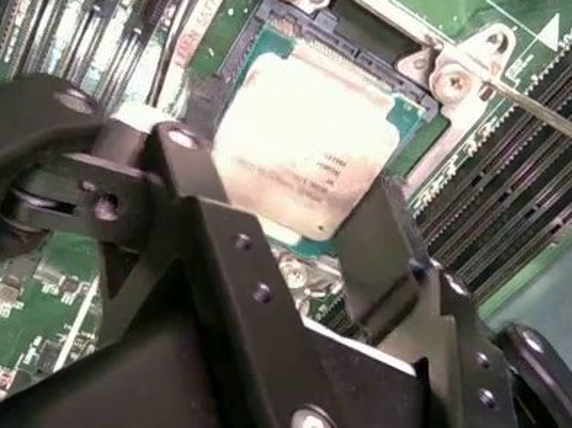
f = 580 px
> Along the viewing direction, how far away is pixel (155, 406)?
7 centimetres
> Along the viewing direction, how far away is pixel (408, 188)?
16 centimetres
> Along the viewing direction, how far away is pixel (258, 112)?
14 centimetres
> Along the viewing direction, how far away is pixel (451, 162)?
16 centimetres
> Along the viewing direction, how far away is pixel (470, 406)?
9 centimetres
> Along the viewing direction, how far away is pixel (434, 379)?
10 centimetres
